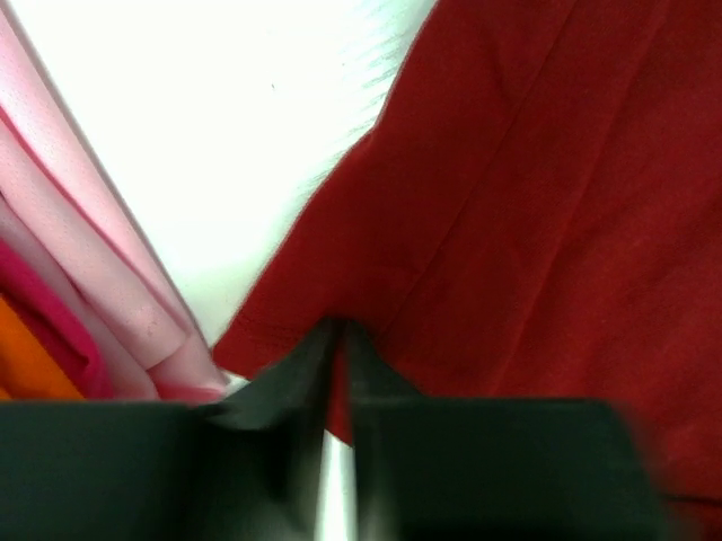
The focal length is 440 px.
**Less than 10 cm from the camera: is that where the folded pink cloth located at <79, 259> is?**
No

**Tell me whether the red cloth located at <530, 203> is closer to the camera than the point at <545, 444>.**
No

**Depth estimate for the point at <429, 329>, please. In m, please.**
0.141 m.

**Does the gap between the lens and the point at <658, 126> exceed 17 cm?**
No

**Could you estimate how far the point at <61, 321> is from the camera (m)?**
Close to 0.127 m.

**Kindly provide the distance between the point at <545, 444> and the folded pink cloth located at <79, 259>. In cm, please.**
Roughly 14.5 cm in a straight line.

